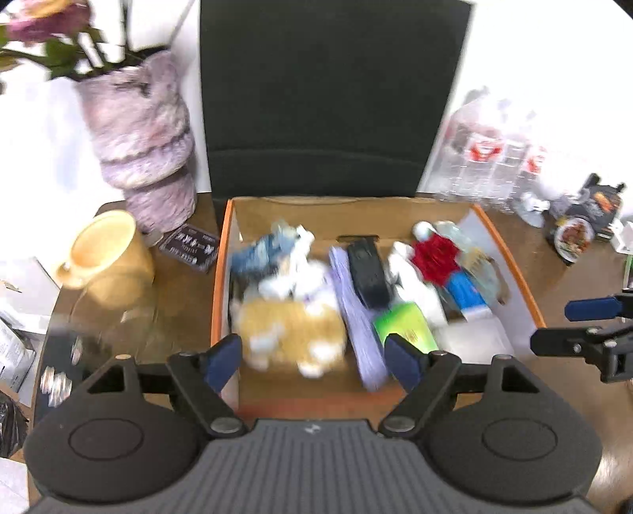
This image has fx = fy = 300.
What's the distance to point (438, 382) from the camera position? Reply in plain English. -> Measured from the camera, point (438, 382) is 78 mm away.
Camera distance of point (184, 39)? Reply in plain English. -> Relative to the camera, point (184, 39) sits at a depth of 250 mm.
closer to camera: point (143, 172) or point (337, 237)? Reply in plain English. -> Of point (143, 172) and point (337, 237), nearest the camera position is point (143, 172).
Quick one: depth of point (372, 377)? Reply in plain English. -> From the lens, point (372, 377) is about 242 mm away.
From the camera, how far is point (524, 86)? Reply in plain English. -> Point (524, 86) is at a depth of 313 mm.
